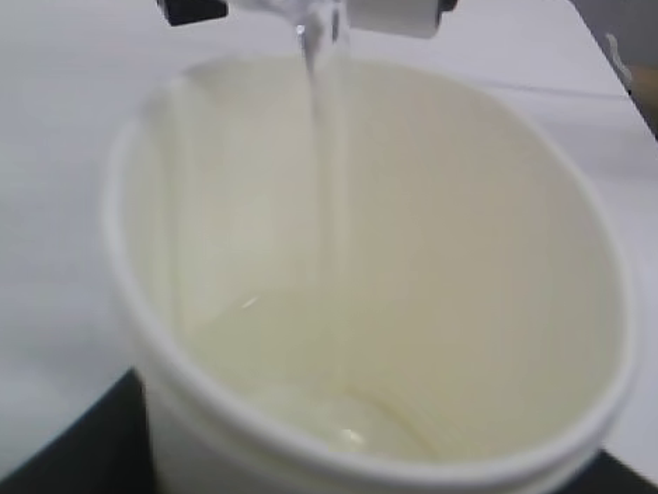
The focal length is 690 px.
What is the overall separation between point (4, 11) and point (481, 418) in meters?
0.378

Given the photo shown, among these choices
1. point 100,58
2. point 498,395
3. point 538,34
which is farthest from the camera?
point 538,34

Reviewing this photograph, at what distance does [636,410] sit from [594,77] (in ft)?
0.779

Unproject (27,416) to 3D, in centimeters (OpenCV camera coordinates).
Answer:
(-8.5, 4.7, 19.3)

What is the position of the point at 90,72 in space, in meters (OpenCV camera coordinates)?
(-0.120, -0.088, 0.343)

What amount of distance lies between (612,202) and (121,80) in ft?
0.780

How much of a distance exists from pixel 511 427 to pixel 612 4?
5.682ft

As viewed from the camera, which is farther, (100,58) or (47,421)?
(100,58)

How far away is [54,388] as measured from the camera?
0.202m

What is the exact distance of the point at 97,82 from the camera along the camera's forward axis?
33.5 cm

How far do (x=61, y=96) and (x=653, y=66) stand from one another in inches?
66.57

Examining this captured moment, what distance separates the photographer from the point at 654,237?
292 millimetres

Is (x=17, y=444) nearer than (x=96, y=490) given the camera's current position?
No

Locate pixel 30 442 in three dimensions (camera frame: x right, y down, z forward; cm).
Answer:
(-8.1, 5.3, 18.8)

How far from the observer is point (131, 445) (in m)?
0.092

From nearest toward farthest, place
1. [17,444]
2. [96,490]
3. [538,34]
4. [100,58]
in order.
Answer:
[96,490] → [17,444] → [100,58] → [538,34]

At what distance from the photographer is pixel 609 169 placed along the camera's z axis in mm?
328

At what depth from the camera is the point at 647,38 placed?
65.25 inches

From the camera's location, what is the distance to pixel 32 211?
0.848 ft

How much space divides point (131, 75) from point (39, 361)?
0.184 m

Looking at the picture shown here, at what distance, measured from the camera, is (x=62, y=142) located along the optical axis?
0.295 meters

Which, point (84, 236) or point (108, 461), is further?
point (84, 236)

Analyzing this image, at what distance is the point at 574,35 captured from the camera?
44.3 centimetres
